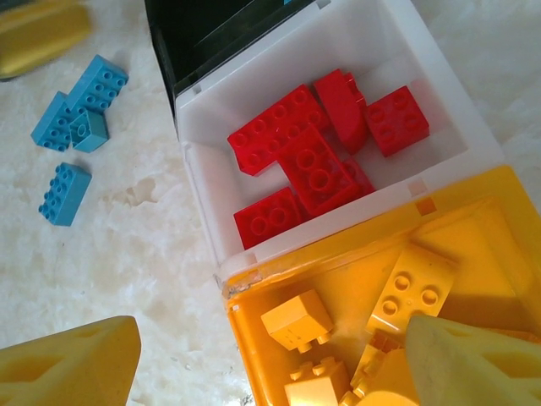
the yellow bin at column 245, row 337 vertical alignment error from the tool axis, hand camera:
down: 0.094 m
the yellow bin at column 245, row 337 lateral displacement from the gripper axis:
left: 0.016 m
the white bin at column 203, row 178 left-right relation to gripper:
left
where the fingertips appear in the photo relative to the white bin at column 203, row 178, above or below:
below
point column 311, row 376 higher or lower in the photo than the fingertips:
lower
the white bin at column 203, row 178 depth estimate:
0.244 m
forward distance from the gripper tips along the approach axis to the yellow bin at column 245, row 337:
0.084 m
